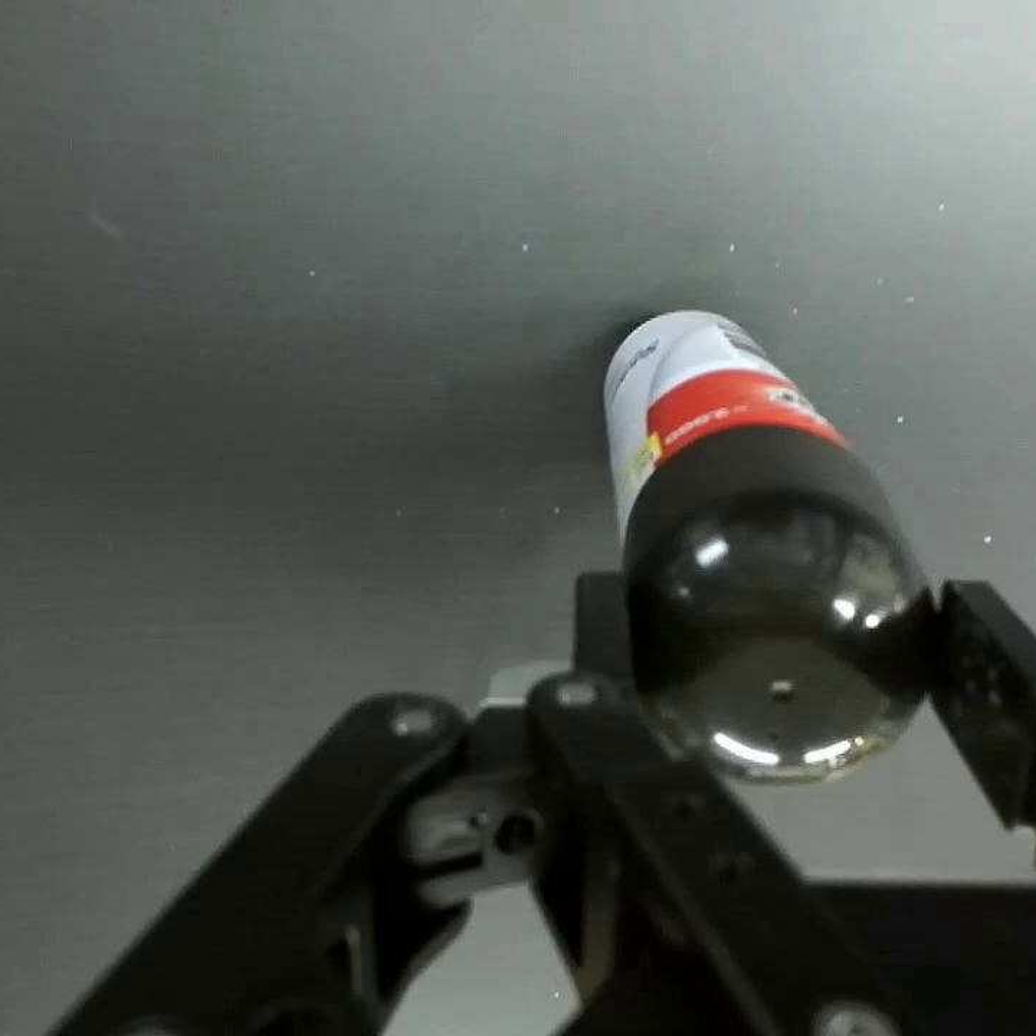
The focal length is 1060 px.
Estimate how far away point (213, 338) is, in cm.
34.1
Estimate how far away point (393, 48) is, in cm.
31.2
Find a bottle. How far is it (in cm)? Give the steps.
Pixel: (773, 577)
Edges: (623, 559), (896, 528)
Apparent size = sqrt((896 - 623)**2 + (559 - 528)**2) = 275 px
Physical size ~ 4.4 cm
Depth = focal length * physical size / apparent size = 1060 * 4.4 / 275 = 17.0 cm
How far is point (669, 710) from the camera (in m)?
0.166
